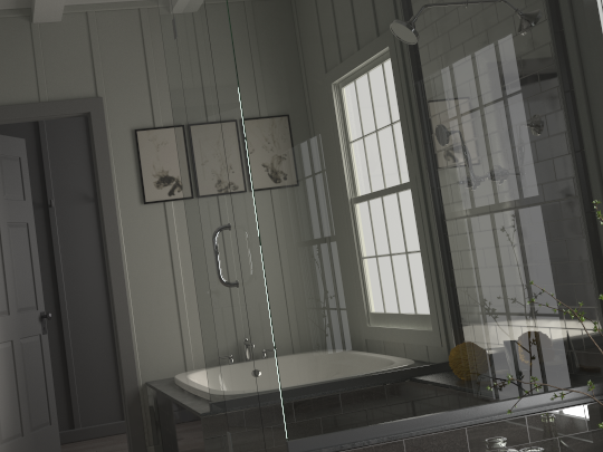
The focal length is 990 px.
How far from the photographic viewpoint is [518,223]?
11.3 ft

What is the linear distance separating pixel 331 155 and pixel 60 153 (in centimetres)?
428

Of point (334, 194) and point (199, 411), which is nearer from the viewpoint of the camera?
point (334, 194)

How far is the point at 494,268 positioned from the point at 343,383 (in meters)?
0.66

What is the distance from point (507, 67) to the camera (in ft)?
11.4

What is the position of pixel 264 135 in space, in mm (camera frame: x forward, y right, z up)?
(3207, -122, 296)

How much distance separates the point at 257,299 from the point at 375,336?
0.41m

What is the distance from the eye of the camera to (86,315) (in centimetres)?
709

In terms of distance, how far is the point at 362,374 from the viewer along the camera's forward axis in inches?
128

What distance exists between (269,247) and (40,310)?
3629mm

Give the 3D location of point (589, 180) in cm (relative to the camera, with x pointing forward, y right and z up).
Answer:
(350, 100, 16)

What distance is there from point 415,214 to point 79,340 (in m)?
4.30

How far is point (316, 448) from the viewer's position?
317 centimetres

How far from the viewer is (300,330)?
3.20 metres

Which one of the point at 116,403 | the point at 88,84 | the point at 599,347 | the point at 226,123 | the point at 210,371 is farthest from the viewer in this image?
the point at 116,403

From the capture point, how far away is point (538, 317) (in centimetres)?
345

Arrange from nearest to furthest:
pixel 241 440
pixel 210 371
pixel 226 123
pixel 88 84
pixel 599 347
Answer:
1. pixel 599 347
2. pixel 226 123
3. pixel 241 440
4. pixel 210 371
5. pixel 88 84

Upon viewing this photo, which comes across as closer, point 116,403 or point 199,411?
point 199,411

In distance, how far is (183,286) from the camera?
236 inches

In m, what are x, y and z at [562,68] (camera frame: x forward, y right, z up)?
(3.53, 0.93, 0.56)

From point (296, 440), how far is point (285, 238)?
2.09 feet

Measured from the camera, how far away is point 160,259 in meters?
5.97
